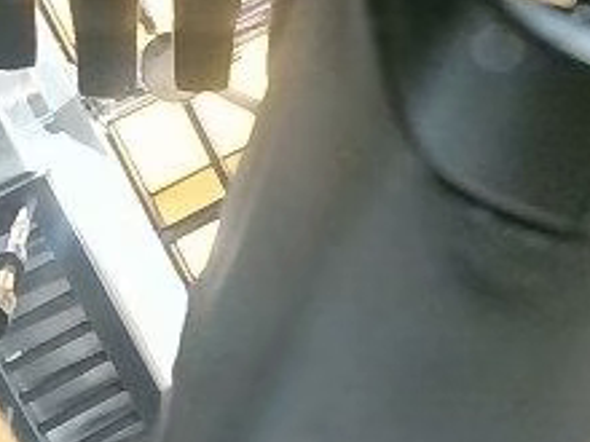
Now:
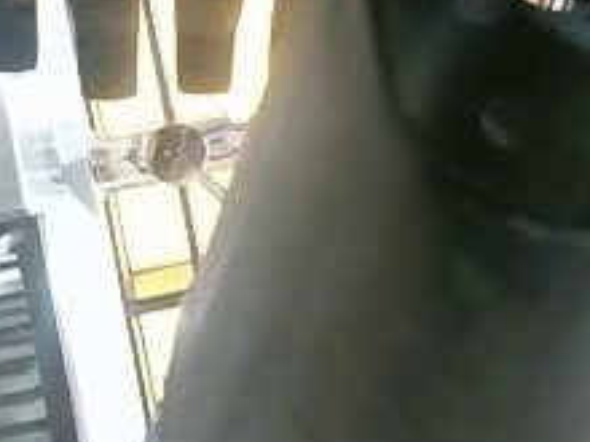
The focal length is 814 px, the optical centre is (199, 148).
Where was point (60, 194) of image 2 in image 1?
[57, 140]
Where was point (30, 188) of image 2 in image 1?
[23, 141]
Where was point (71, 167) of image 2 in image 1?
[61, 110]
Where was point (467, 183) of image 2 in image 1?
on the gripper
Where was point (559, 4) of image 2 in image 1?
on the gripper
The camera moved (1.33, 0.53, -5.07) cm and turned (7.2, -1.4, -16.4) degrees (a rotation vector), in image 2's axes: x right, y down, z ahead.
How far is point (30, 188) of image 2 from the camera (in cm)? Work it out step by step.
Same point in image 1: (23, 141)
Lens distortion: small
With the camera's turn undone = (23, 141) rotated by (-7.2, 1.4, 16.4) degrees = (38, 195)
Shift in x = 38 − 30 = 8 px, too small to triangulate
Estimated depth ≈ 52.5 cm
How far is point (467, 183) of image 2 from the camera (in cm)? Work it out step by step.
Same point in image 1: it moves with the camera, so can't triangulate
Estimated depth ≈ 5.0 cm
